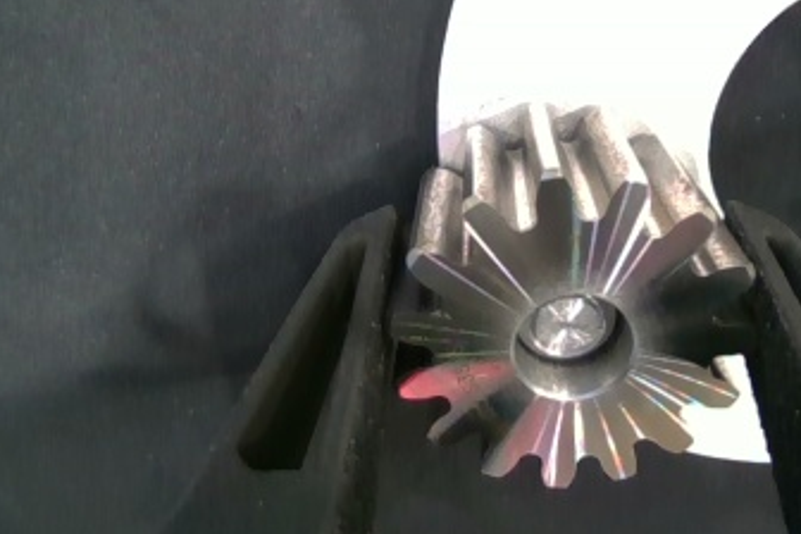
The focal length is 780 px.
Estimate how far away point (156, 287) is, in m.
0.143
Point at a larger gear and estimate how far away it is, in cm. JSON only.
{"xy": [575, 256], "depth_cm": 9.8}
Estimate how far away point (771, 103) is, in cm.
12.7
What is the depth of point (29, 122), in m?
0.128
